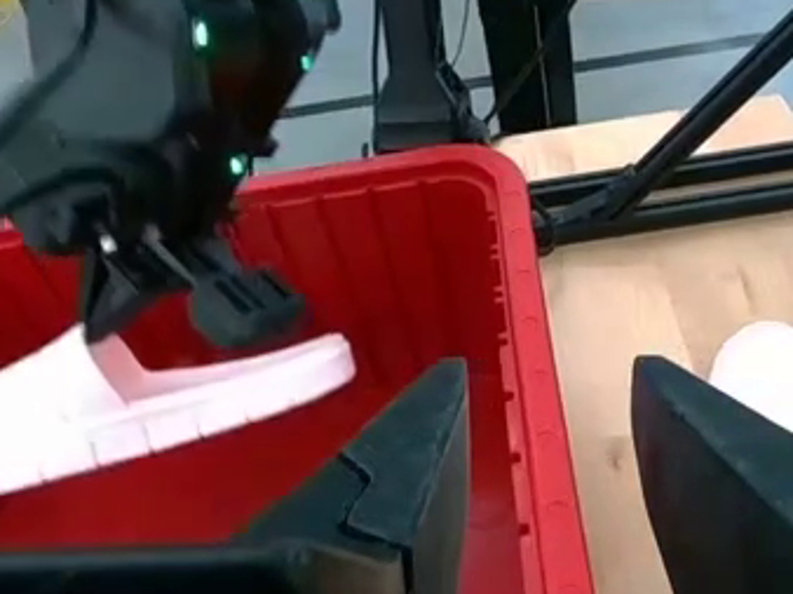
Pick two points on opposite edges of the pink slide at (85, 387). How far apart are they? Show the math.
Real size ≈ 7.2 cm
Endpoints: (70, 332), (107, 465)
Size in pixels = √((107 - 70)² + (465 - 332)²) = 138 px
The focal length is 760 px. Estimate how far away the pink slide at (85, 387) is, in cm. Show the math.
Distance = focal length × real size / size in pixels = 760 × 7.2 / 138 = 39.7 cm
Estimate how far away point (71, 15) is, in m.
0.25
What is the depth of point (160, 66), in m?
0.26
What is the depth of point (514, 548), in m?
0.48
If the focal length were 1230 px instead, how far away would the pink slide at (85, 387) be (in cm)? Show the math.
Distance = focal length × real size / size in pixels = 1230 × 7.2 / 138 = 64.2 cm
